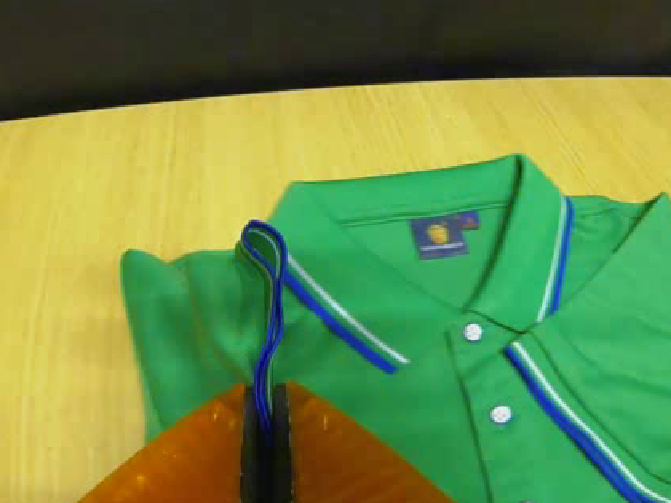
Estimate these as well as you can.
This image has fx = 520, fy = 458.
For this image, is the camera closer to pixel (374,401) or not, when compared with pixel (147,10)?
yes
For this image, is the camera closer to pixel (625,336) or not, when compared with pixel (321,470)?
no
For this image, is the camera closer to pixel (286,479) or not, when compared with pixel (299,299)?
yes
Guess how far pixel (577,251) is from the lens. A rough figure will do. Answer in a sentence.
Looking through the camera, pixel (577,251) is about 25 centimeters away.
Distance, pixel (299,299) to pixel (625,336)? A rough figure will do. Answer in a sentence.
The distance separating pixel (299,299) and pixel (625,336) is roughly 16 centimeters.
